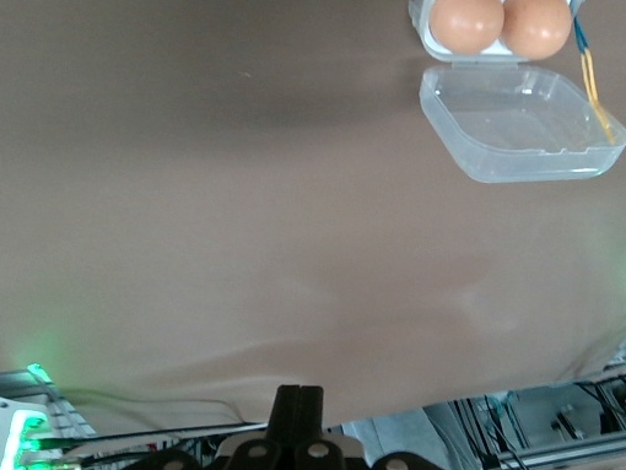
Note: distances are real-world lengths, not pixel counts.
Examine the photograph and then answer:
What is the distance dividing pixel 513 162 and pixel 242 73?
189mm

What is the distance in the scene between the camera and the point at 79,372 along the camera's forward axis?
0.568m

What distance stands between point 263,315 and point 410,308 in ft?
0.597

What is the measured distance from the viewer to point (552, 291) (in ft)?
2.008

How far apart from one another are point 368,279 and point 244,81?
270 millimetres

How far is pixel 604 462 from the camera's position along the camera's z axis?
118.6cm

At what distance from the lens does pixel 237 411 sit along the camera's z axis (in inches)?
28.38

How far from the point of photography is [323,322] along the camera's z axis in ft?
1.884

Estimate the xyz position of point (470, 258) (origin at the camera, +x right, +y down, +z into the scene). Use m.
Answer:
(0.177, 0.026, 0.529)

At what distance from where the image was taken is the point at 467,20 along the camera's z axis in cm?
26.8

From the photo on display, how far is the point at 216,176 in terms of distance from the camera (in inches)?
15.31

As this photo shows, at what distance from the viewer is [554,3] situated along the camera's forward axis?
27.0 cm

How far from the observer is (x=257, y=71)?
1.079ft

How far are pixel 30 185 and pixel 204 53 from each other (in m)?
0.174

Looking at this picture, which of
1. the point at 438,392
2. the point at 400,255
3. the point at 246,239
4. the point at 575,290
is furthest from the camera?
the point at 438,392

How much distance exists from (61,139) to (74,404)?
1.377 ft

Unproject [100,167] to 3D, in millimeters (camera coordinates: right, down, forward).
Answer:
(-161, -51, 365)

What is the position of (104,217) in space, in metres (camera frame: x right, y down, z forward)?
(-0.173, -0.014, 0.401)

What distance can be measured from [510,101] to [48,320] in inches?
18.57

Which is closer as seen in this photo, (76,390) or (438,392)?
(76,390)

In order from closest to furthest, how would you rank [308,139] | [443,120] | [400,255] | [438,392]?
[443,120] → [308,139] → [400,255] → [438,392]

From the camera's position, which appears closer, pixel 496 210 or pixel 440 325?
pixel 496 210

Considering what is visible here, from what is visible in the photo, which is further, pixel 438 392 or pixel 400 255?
pixel 438 392
